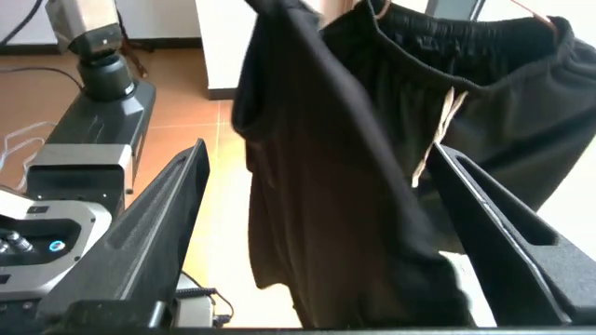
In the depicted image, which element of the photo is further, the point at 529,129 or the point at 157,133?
the point at 157,133

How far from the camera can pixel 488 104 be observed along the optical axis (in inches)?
16.18

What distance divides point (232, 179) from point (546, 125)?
1.408m

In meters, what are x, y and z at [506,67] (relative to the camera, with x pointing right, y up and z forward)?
(0.296, 0.142, 0.419)

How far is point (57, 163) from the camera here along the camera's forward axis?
499 millimetres

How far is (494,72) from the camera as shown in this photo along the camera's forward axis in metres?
0.425

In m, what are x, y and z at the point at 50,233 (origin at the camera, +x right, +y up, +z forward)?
(-0.360, -0.095, 0.438)

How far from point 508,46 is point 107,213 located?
63.8 centimetres

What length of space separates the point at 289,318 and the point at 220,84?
1616 millimetres

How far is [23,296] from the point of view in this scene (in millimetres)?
371

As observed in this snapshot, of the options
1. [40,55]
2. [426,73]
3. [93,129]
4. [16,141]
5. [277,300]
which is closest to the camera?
[426,73]

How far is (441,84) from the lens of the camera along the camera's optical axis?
39.4 centimetres

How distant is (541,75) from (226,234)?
127.4 cm

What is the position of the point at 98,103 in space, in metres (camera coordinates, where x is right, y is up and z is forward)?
(-0.400, 0.131, 0.605)

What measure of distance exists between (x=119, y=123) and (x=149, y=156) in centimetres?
124.1

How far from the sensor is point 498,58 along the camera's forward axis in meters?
0.417

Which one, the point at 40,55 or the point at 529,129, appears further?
the point at 40,55

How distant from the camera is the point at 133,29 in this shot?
103.71 inches

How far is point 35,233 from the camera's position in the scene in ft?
1.422

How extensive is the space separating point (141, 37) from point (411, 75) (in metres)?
2.946

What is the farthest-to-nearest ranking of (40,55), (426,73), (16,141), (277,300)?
(40,55) > (16,141) > (277,300) > (426,73)

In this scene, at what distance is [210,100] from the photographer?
7.074 feet

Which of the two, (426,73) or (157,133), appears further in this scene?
(157,133)
